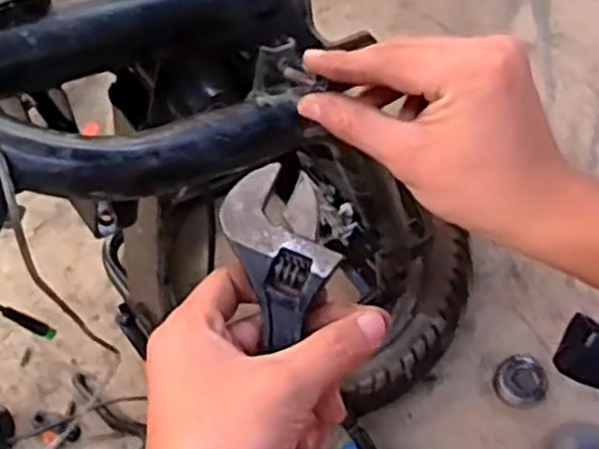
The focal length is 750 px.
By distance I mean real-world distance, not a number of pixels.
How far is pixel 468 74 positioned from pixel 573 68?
27.65 inches

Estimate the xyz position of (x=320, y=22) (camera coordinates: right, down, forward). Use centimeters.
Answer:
(2.5, -24.9, 97.2)

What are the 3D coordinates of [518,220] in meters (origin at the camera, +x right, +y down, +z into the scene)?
(0.097, -0.001, 0.340)

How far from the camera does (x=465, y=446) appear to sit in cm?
75.4

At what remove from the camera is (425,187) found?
0.355 meters

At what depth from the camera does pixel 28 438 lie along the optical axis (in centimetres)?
75.1

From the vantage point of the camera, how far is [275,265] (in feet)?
1.073

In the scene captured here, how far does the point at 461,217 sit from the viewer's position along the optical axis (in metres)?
0.354

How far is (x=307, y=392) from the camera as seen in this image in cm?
28.4

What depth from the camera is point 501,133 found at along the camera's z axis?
12.94 inches

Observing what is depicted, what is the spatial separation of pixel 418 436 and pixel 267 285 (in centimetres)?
49.2

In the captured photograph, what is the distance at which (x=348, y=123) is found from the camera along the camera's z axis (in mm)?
365

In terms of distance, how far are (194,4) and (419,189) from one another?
0.173 meters

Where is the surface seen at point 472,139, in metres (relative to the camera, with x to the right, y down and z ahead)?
(0.074, -0.036, 0.333)

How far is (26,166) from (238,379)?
0.466 ft

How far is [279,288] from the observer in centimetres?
32.8
